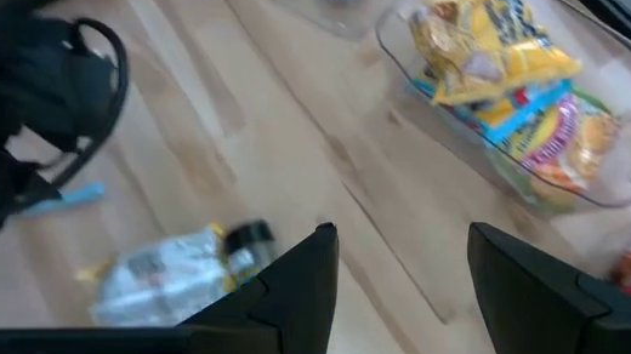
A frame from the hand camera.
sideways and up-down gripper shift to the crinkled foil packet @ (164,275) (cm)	left: 19.1; down: 14.0
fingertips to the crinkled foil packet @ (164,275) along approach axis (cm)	19.0
